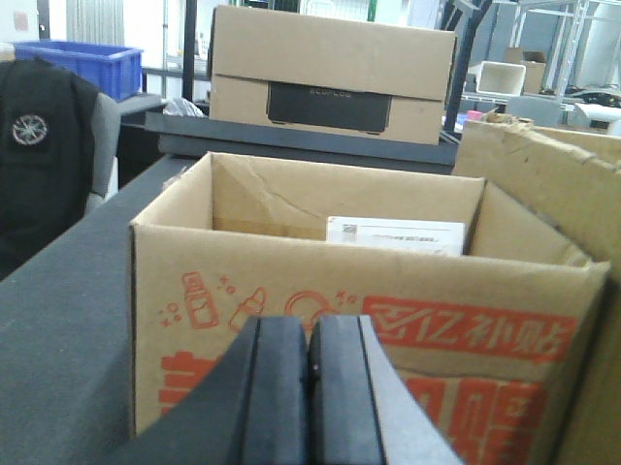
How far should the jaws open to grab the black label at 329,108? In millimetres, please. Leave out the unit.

71

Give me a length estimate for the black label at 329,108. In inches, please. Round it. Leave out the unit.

9

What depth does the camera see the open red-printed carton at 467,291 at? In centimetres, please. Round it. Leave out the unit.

20

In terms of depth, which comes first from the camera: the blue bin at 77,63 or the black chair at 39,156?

black chair

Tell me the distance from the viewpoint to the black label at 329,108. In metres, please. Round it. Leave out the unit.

0.94

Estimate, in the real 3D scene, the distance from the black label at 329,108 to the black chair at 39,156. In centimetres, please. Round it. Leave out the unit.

58

